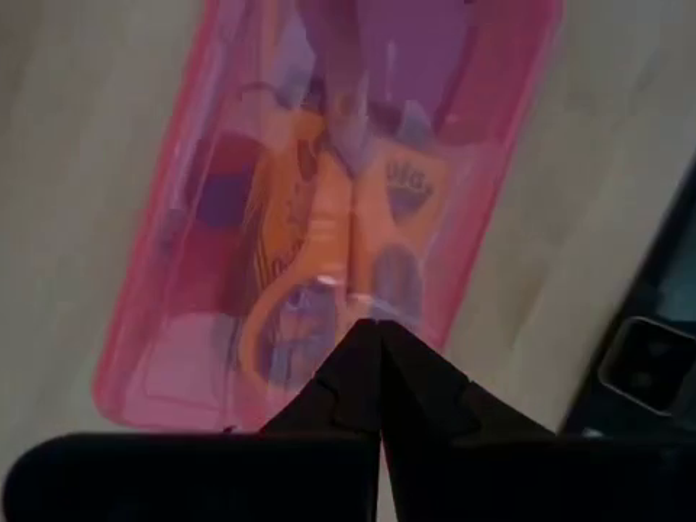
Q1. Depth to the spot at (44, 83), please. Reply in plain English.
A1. The estimated depth of the spot at (44, 83) from the camera is 17.4 cm.

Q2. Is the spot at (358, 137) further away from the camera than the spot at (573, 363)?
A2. no

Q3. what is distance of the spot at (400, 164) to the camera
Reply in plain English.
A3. The camera depth at the spot at (400, 164) is 21.4 cm.

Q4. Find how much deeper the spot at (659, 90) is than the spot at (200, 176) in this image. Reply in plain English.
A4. Behind the spot at (200, 176), at a greater camera distance, sits the spot at (659, 90), by 6.0 cm.

